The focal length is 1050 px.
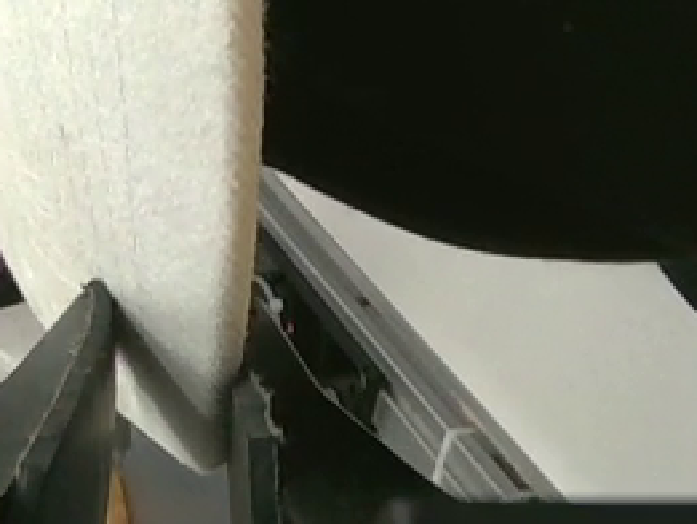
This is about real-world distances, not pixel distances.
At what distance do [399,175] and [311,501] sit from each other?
7.3cm

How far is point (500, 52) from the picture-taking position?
12.3 centimetres

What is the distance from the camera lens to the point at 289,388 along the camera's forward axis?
10.7 centimetres

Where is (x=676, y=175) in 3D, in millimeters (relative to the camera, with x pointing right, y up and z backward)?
(41, 11, -137)

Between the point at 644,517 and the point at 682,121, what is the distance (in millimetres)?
102

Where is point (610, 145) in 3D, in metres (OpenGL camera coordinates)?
(0.032, 0.015, -0.134)

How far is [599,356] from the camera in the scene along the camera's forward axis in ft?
1.315

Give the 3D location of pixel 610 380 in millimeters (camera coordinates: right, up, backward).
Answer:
(94, -43, -397)

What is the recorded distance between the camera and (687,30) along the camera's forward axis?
0.390ft

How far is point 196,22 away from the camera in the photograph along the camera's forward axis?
9.8 centimetres

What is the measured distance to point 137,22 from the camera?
0.105 m

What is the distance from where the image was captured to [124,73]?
0.367 feet

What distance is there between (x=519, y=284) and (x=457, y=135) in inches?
12.19

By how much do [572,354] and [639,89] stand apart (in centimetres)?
29.8

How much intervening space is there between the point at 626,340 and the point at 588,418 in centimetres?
3.7

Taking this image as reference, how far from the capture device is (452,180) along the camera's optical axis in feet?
0.470

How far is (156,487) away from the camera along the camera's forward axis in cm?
88.2
